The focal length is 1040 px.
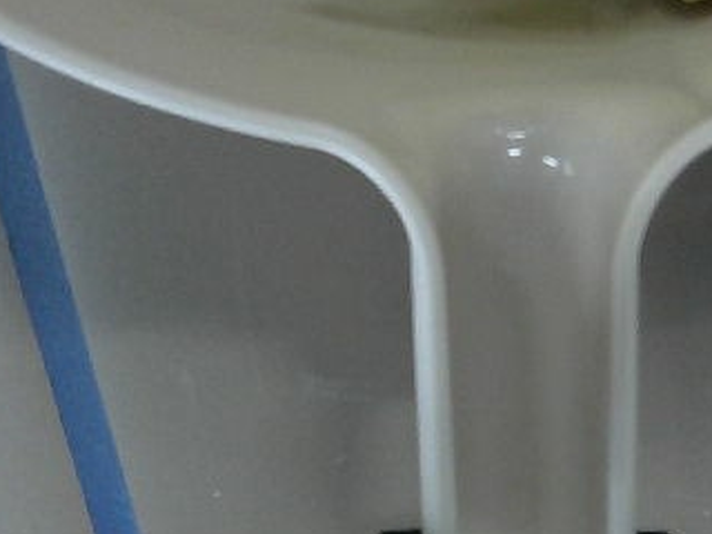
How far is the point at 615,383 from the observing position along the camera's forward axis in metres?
0.14

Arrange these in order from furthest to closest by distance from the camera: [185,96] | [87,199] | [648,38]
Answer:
[87,199] → [648,38] → [185,96]

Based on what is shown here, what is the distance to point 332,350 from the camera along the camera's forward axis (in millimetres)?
215

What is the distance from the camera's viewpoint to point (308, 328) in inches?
8.42

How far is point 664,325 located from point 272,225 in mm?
82

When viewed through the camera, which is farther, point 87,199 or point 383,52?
point 87,199

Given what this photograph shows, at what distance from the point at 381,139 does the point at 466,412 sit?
0.04 m

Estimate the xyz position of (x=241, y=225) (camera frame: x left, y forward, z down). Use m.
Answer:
(0.022, 0.208, -0.008)

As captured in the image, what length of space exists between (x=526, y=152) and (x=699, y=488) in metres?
0.11

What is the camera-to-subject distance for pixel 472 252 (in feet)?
0.48

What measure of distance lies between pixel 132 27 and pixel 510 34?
0.205 ft

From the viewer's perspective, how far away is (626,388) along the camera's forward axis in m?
0.14

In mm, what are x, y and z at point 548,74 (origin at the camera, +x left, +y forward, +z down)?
(-29, 155, -29)

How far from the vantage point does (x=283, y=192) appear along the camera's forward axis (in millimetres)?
206

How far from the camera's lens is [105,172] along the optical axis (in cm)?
20.7

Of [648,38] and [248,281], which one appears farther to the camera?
[248,281]

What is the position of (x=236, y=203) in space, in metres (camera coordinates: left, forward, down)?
(0.023, 0.207, -0.012)

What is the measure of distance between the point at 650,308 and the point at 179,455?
4.11 inches

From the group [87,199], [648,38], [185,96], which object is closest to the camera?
[185,96]

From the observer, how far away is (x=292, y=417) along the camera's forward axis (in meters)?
0.22

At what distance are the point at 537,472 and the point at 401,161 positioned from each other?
1.98 inches

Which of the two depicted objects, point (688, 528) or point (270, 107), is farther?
point (688, 528)

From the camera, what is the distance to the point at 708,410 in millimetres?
213
